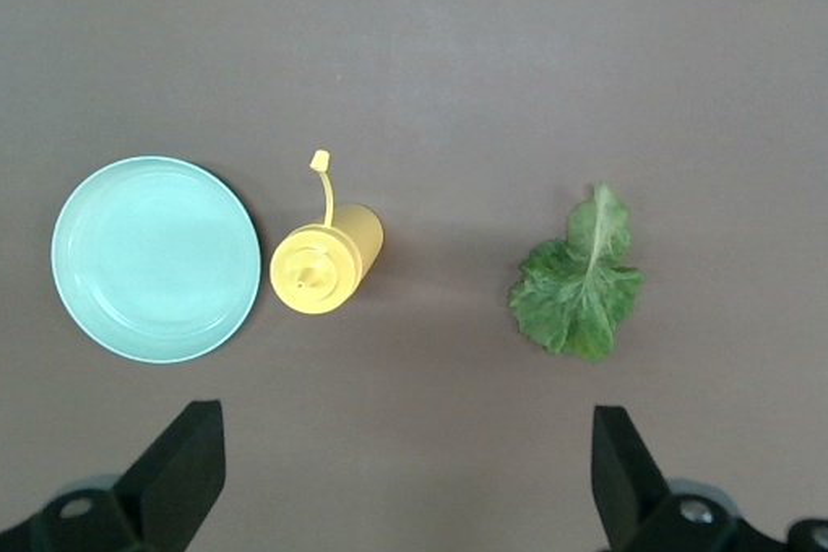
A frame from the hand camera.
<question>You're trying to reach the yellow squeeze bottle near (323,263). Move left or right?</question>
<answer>left</answer>
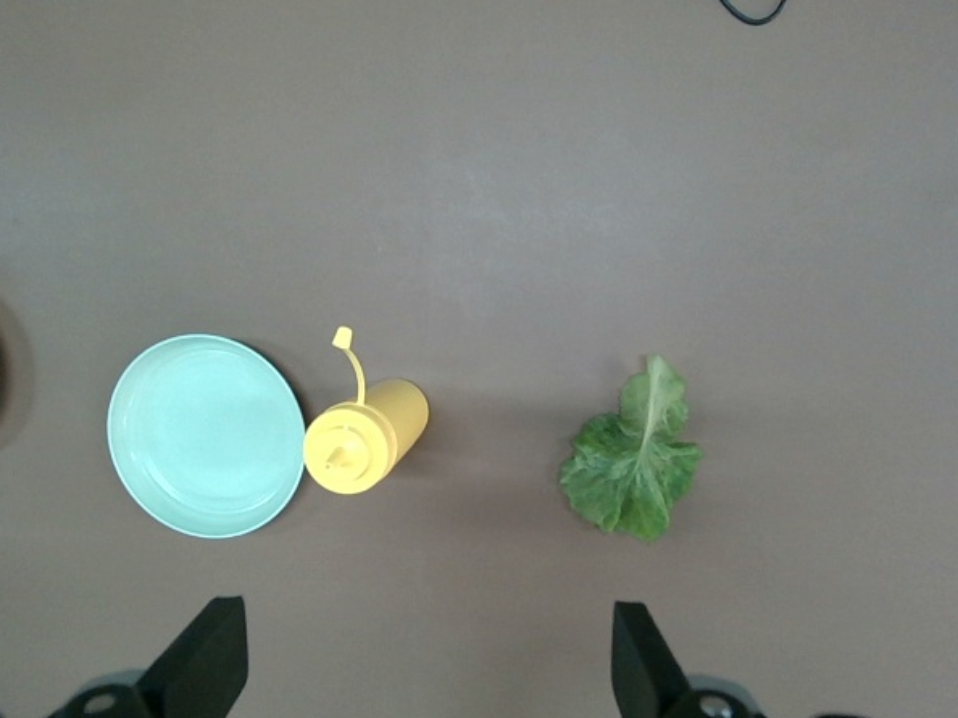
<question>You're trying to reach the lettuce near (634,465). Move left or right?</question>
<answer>right</answer>
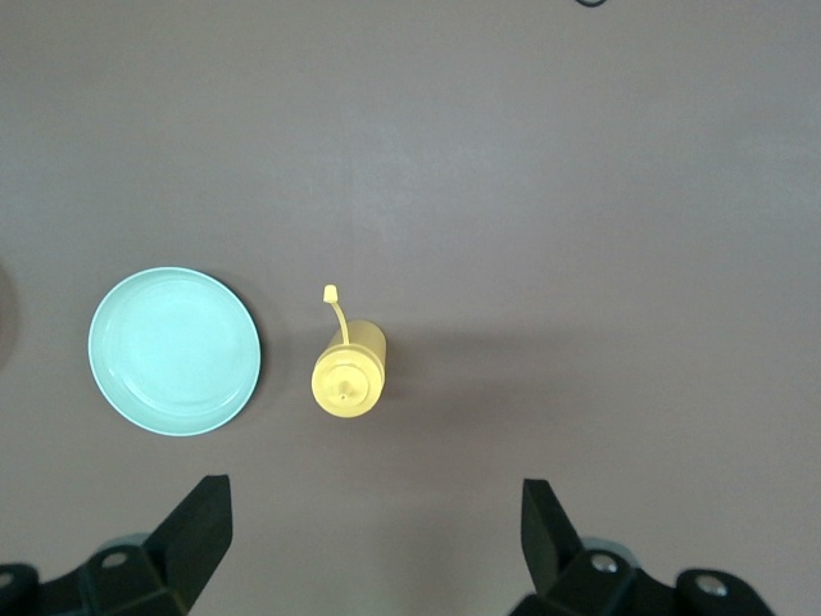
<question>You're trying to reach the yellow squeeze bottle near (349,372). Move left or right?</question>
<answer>left</answer>
